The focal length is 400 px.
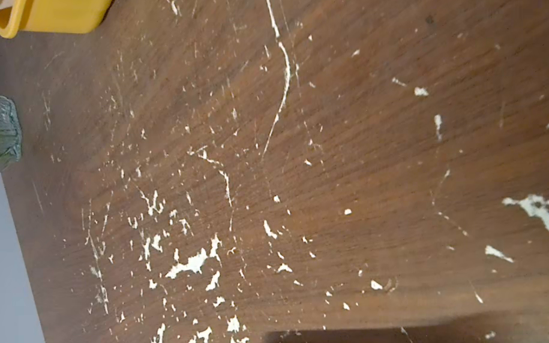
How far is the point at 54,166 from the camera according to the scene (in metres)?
0.489

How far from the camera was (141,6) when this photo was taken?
303 millimetres

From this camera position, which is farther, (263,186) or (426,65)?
(263,186)

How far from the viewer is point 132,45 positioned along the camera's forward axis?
0.318 metres

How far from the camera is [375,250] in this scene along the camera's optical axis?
0.179 meters

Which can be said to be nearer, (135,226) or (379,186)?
(379,186)

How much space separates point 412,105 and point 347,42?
4.1 cm

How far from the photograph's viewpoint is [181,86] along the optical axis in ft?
0.912

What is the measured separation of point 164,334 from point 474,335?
0.894 ft

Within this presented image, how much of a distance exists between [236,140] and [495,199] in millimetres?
147

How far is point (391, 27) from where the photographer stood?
167 millimetres

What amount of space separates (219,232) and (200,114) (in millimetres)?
71

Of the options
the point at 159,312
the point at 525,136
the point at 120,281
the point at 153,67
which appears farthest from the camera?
the point at 120,281

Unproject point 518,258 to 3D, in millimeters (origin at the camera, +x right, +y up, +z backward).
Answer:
(87, -29, -135)

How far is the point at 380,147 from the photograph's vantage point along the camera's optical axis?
17.4 centimetres

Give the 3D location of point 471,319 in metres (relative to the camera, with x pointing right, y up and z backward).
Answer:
(0.078, -0.054, -0.148)

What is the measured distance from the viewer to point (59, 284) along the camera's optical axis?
549 mm

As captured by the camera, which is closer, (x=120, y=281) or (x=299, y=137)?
(x=299, y=137)

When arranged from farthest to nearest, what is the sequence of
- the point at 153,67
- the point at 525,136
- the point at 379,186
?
1. the point at 153,67
2. the point at 379,186
3. the point at 525,136

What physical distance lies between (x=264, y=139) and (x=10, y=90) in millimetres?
497

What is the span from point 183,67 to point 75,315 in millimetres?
394

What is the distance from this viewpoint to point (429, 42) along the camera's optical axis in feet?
0.512

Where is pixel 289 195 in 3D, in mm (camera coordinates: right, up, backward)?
(9, -13, -217)
